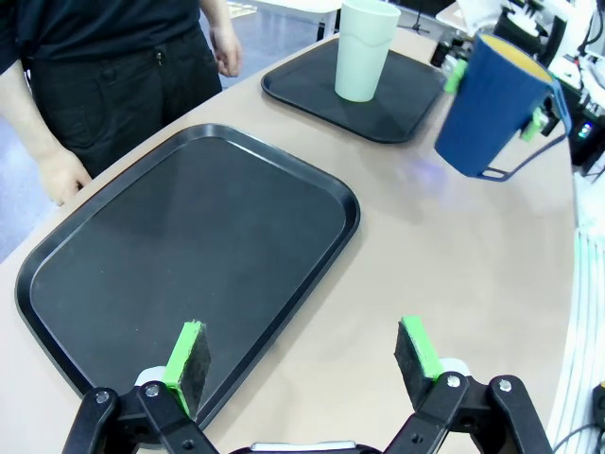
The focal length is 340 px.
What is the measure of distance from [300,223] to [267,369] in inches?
6.21

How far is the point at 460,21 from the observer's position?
4.648 feet

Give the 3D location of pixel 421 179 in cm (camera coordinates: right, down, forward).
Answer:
(15.9, -7.3, 43.5)

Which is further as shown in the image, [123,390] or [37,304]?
[37,304]

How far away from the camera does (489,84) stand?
0.22 metres

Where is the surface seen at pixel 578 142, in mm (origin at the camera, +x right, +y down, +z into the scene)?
(2106, -698, 1932)

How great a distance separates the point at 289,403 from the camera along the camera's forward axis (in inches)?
10.17

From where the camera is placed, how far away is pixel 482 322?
12.47 inches

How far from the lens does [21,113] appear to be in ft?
1.19

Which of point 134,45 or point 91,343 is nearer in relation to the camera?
point 91,343

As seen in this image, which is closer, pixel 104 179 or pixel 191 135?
pixel 104 179

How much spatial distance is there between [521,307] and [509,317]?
0.02 metres

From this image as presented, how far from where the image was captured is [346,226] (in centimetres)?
36.9

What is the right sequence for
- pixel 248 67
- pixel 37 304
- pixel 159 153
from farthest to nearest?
1. pixel 248 67
2. pixel 159 153
3. pixel 37 304

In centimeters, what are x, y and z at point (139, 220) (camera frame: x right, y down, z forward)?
(-17.8, -1.4, 34.7)

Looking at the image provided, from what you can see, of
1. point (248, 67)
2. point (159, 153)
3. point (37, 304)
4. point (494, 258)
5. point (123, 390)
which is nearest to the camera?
point (123, 390)

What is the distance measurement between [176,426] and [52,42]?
520mm

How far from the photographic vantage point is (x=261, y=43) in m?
2.67

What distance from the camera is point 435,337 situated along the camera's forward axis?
304mm

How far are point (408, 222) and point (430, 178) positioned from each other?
95mm

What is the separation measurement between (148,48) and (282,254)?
1.336ft

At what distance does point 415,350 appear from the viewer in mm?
112

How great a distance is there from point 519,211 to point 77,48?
2.219ft
